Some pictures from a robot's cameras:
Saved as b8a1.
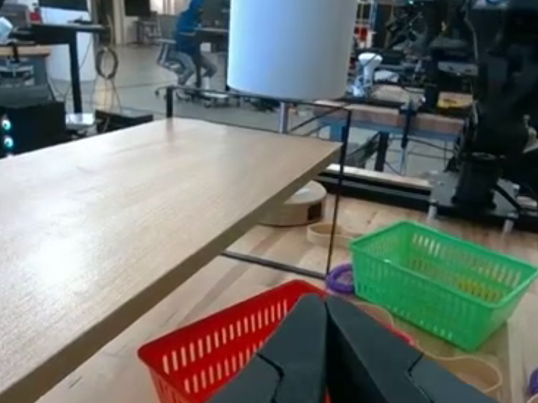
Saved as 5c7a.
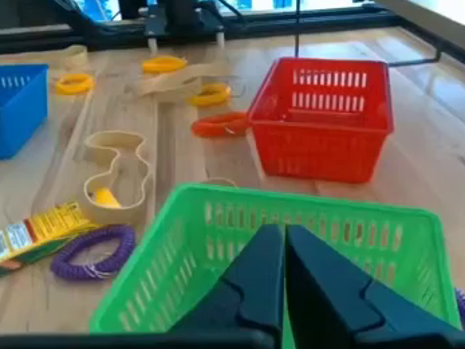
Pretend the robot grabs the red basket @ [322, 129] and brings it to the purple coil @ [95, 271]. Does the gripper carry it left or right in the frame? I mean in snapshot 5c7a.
left
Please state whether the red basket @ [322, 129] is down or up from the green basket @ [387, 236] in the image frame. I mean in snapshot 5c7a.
up
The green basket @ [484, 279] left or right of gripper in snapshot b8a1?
right
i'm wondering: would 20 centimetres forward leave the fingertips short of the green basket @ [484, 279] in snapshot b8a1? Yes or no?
yes
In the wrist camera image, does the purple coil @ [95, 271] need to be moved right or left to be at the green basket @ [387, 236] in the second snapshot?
right
